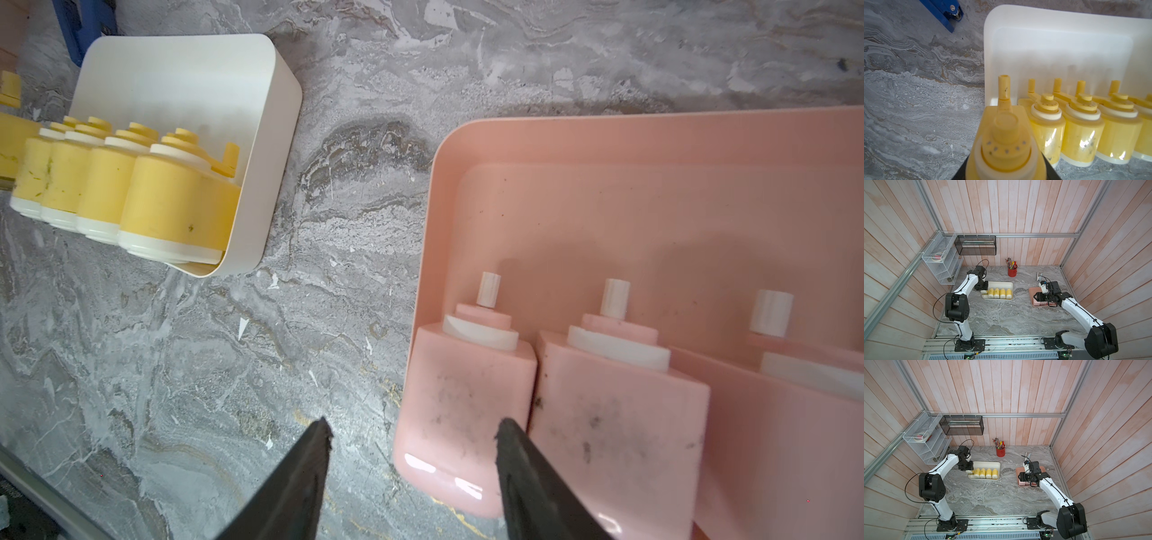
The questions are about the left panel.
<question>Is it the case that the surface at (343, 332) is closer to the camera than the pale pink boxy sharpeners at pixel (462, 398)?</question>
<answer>No.</answer>
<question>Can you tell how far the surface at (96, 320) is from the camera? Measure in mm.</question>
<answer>335</answer>
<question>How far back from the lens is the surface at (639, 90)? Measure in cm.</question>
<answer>18.7</answer>
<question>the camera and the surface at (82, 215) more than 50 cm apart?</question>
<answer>No.</answer>
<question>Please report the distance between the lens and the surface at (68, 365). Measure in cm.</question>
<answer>34.4</answer>
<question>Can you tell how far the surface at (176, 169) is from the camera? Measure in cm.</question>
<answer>20.0</answer>
